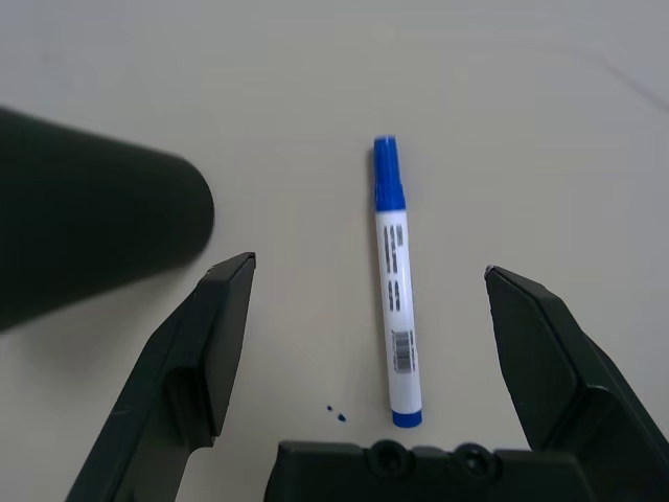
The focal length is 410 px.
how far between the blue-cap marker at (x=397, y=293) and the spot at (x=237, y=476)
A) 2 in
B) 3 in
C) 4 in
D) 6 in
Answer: D
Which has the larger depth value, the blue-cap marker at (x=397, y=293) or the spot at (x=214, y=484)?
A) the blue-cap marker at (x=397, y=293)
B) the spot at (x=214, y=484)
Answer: B
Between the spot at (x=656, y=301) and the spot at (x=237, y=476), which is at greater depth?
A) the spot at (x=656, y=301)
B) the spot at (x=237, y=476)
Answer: B
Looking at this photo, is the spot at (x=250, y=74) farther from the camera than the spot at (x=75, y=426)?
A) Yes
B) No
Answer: B
